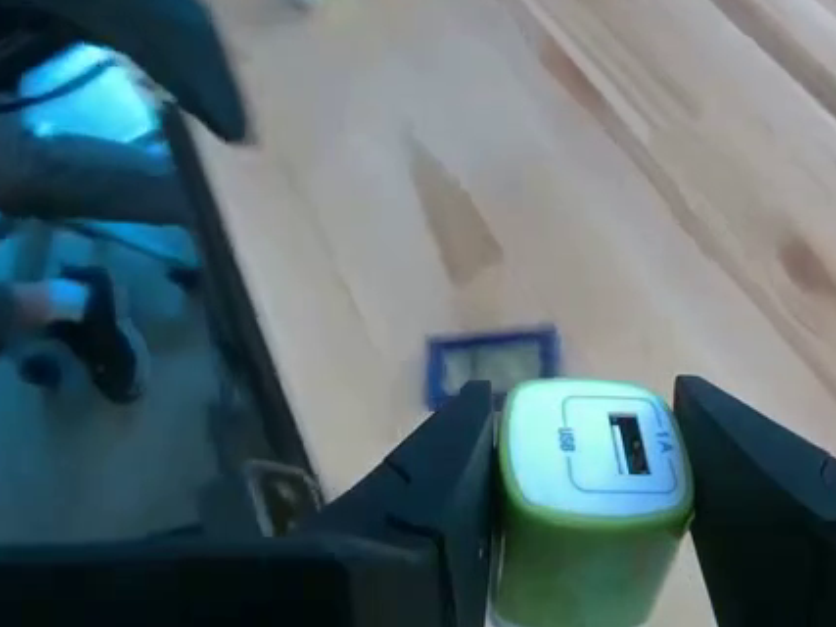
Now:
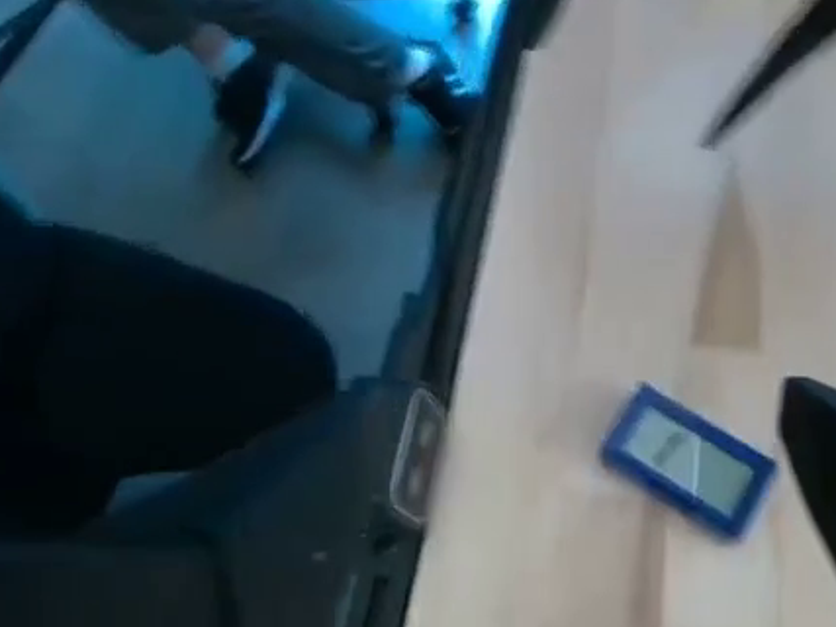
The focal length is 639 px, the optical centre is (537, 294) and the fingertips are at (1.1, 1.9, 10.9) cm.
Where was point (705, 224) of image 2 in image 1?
[410, 186]
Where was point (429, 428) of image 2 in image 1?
[285, 485]
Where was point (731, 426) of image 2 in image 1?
[515, 322]
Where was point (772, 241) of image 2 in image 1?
[467, 170]
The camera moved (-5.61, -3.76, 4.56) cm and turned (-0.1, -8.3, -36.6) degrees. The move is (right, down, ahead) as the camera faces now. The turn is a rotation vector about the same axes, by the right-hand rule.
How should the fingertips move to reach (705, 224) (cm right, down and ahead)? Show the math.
Same point in image 1: (410, 186)
Lens distortion: small
Corrected for the turn = (410, 186) rotated by (0.1, 8.3, 36.6) degrees = (586, 160)
Parallax in x = 586 − 705 = -119 px
Pixels from centre = 586 − 537 = 49 px
Depth = (focal length × move right − pixels from centre × move ahead) / parallax = (639 × (-5.61) − 49 × 4.56) / (-119) = (-3584.79 − 223.44) / (-119) = -3808.23 / (-119) = 32.0 cm
Right of the camera = (x − centre x) × depth / focal length = (705 − 537) × 32.0 / 639 = 8.4 cm
Down from the camera = (y − centre y) × depth / focal length = (224 − 294) × 32.0 / 639 = -3.5 cm
From the fingertips = (right, down, depth) − fingertips = (8.4, -3.5, 32.0) − (1.1, 1.9, 10.9) = (7.3, -5.4, 21.1) cm
Is that point where the fingertips would close? no
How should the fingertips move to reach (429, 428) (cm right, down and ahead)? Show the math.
Same point in image 1: (285, 485)
Lens distortion: small
Corrected for the turn = (285, 485) rotated by (0.1, 8.3, 36.6) degrees = (322, 323)
Parallax in x = 322 − 429 = -107 px
Pixels from centre = 322 − 537 = -215 px
Depth = (focal length × move right − pixels from centre × move ahead) / parallax = (639 × (-5.61) − (-215) × 4.56) / (-107) = (-3584.79 − (-980.4)) / (-107) = -2604.39 / (-107) = 24.3 cm
Right of the camera = (x − centre x) × depth / focal length = (429 − 537) × 24.3 / 639 = -4.1 cm
Down from the camera = (y − centre y) × depth / focal length = (428 − 294) × 24.3 / 639 = 5.1 cm
From the fingertips = (right, down, depth) − fingertips = (-4.1, 5.1, 24.3) − (1.1, 1.9, 10.9) = (-5.2, 3.2, 13.4) cm
Is that point where the fingertips would close? no
